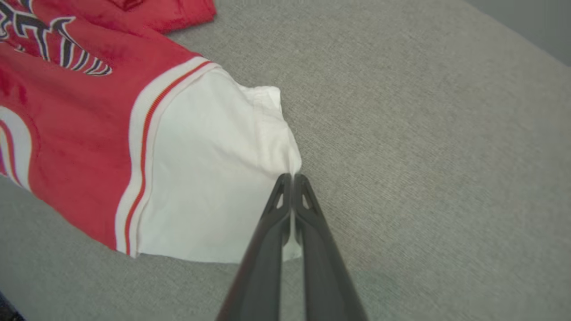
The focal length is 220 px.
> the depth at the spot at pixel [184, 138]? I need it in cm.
Around 14.4 centimeters.
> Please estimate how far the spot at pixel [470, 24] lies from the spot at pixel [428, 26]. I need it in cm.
Around 4.7 centimeters.
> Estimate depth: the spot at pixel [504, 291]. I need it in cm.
Around 15.0 centimeters.
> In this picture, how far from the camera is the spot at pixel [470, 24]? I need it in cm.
Around 19.9 centimeters.
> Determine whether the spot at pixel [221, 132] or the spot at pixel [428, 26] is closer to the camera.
The spot at pixel [221, 132].
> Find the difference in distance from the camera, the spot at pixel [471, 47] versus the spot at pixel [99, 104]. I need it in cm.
Around 3.9 centimeters.
